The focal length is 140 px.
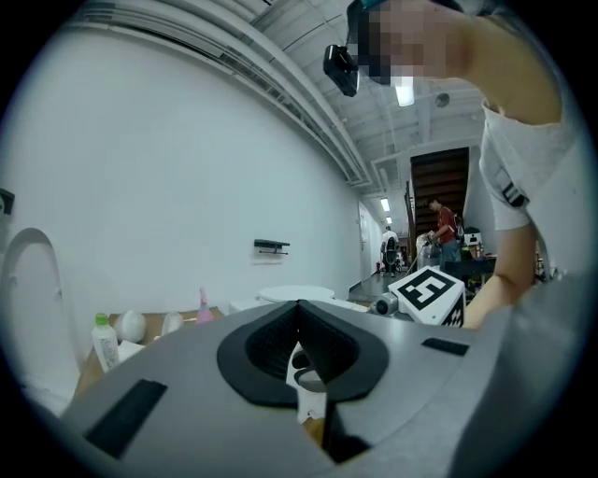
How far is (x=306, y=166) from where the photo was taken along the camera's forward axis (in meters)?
1.577

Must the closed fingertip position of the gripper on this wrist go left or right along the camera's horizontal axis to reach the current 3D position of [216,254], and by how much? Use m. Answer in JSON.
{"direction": "left", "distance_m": 0.491}

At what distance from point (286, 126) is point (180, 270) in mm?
1676

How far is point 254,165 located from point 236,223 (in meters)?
0.490

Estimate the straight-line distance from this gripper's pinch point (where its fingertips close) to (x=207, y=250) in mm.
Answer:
800

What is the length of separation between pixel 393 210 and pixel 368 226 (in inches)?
59.54

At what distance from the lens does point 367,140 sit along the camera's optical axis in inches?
75.09

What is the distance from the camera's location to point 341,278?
6.824ft

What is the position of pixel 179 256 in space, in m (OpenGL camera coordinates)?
(-0.612, -0.096, -0.596)

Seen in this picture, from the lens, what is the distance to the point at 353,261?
2605mm

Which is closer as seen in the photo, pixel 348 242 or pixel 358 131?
pixel 358 131

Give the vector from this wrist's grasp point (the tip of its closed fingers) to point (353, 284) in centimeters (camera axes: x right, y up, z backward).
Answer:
(104.5, -85.1, -243.8)

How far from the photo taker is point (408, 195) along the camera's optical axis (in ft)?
9.765

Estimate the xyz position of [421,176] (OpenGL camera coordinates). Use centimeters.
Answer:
(243.6, 120.8, -214.7)

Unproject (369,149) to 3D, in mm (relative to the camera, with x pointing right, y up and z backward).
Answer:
(1244, 1556, -2106)

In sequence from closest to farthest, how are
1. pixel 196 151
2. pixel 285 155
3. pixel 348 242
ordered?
1. pixel 196 151
2. pixel 285 155
3. pixel 348 242

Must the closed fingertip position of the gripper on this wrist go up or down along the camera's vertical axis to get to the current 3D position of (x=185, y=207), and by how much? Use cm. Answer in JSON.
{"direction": "up", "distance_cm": 21.5}

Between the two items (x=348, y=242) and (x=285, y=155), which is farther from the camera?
(x=348, y=242)

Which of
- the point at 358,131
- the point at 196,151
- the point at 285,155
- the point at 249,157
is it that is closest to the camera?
the point at 196,151

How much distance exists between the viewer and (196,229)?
0.674m

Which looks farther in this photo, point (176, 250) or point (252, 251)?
point (252, 251)

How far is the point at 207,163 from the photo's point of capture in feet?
2.374

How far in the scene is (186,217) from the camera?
0.633 m

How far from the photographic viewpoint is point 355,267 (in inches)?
105.72

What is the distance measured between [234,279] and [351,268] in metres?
2.197

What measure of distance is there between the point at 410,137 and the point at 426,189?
1179 mm

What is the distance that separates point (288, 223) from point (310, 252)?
433 millimetres
